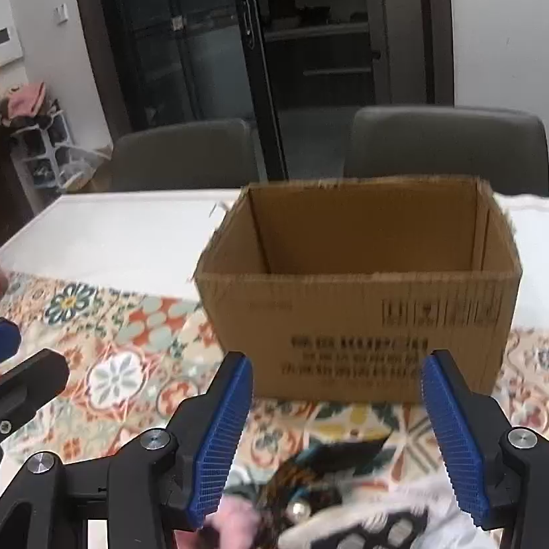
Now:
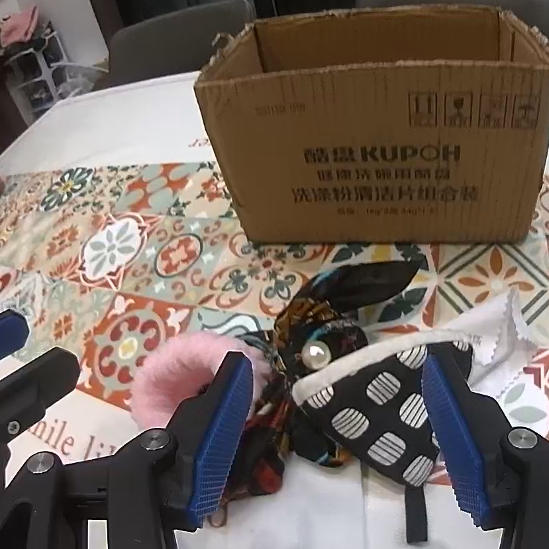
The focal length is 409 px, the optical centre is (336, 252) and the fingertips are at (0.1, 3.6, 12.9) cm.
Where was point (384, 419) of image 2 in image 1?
out of view
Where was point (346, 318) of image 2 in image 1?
[325, 479]
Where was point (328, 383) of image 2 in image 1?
[307, 541]
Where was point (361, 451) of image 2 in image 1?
out of view
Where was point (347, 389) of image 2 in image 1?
[321, 546]
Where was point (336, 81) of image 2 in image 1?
[319, 290]
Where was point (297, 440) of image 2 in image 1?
out of view
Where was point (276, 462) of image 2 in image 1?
out of view
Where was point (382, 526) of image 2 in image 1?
out of view
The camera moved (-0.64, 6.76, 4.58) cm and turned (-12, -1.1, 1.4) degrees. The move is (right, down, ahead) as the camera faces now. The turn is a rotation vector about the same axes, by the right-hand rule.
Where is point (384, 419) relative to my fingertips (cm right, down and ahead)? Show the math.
In image 1: out of view, so can't triangulate
Depth ≈ 19.3 cm
Right of the camera ≈ 2.4 cm
Down from the camera ≈ 8.4 cm
From the fingertips = (right, down, depth) − fingertips = (2.4, 8.4, 19.3) − (0.1, 3.6, 12.9) = (2.3, 4.8, 6.4) cm
Is that point where the fingertips would close? no
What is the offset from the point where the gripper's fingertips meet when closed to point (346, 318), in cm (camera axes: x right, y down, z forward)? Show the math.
In image 1: (325, 479)
Lens distortion: too large to triangulate
Depth ≈ 25.5 cm
Right of the camera = (x − centre x) × depth / focal length = (346 − 336) × 25.5 / 409 = 0.6 cm
Down from the camera = (y − centre y) × depth / focal length = (318 − 252) × 25.5 / 409 = 4.1 cm
From the fingertips = (right, down, depth) − fingertips = (0.6, 4.1, 25.5) − (0.1, 3.6, 12.9) = (0.5, 0.5, 12.6) cm
Is that point where the fingertips would close? no
